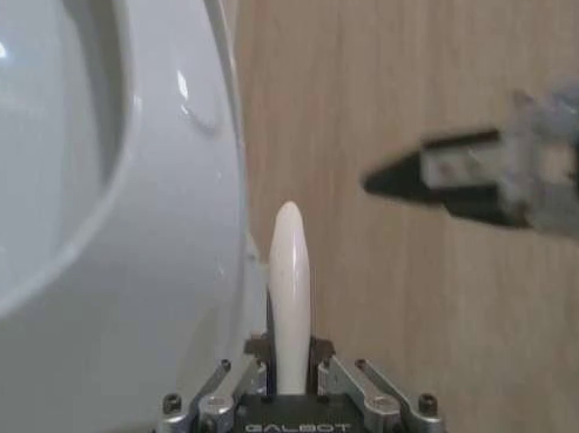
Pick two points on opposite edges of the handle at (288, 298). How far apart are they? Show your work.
Physical span ≈ 1.8 cm
Edge pixels: (269, 298), (310, 298)
Span in the image = 310 - 269 = 41 px
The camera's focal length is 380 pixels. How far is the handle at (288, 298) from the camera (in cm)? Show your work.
Distance = focal length × physical span / span in the image = 380 × 1.8 / 41 = 16.7 cm
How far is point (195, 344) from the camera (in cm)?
22.2
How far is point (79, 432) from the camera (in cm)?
18.6
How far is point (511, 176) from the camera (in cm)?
12.4
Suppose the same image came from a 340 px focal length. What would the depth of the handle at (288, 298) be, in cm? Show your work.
Distance = focal length × physical span / span in the image = 340 × 1.8 / 41 = 14.9 cm
